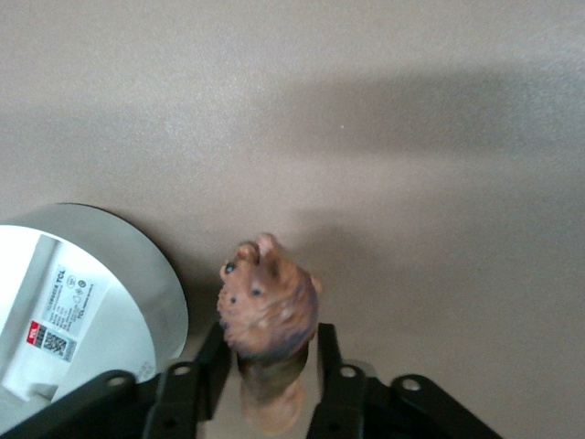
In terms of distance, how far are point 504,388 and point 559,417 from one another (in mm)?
34

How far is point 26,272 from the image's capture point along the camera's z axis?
155mm

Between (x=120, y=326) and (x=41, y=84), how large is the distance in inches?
4.68

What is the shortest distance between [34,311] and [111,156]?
0.085 m

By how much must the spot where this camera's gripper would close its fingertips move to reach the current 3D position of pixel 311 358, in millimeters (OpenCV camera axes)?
(19, 12, 29)

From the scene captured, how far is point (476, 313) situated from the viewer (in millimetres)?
175

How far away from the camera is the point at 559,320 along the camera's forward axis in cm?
17.1

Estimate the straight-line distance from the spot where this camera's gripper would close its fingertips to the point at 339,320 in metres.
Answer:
0.041

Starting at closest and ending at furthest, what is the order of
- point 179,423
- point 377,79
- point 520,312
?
point 179,423 < point 377,79 < point 520,312

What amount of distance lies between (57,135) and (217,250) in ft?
0.313

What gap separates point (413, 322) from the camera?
0.180 m

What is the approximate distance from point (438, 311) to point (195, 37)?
171mm

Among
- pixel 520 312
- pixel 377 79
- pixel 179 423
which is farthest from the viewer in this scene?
pixel 520 312

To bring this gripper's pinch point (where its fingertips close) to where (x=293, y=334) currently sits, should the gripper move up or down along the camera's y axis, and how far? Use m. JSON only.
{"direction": "up", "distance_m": 0.028}

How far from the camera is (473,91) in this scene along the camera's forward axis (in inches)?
5.76

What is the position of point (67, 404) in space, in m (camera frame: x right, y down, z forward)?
(-0.064, 0.050, 0.098)

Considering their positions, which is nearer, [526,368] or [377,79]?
[377,79]

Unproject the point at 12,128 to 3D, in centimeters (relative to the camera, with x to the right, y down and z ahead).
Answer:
(-13.9, -4.7, 17.3)

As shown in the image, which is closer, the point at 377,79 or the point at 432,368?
the point at 377,79

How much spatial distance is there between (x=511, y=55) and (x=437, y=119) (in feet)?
0.118

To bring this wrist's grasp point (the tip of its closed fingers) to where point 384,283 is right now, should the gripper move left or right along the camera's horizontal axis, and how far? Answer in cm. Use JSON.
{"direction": "right", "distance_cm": 5.4}

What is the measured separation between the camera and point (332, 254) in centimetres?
17.4

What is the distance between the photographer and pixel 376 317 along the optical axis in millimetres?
181

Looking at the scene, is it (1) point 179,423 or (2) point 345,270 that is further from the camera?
(2) point 345,270

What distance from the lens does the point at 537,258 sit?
6.44 inches

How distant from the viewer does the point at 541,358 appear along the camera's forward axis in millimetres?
178

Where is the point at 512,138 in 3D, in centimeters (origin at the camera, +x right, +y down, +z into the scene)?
(9.3, -3.6, 15.0)
